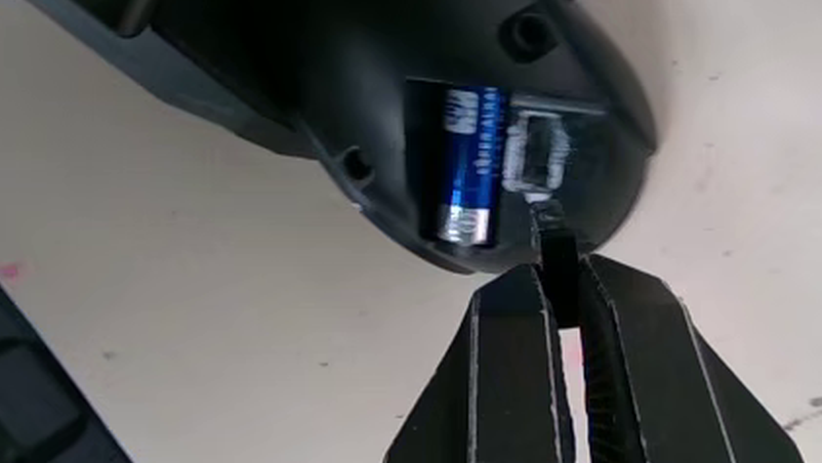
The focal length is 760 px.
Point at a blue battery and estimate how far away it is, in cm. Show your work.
Position in the image: (473, 124)
Opposite edges: (467, 245), (476, 89)
Apparent span = √((476 − 467)² + (245 − 89)²) = 156 px
True span ≈ 3.0 cm
Depth = focal length × true span ÷ apparent span = 760 × 3.0 ÷ 156 = 14.6 cm
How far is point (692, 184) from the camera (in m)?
0.15
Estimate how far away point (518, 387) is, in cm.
7.0
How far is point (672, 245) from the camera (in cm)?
15.4
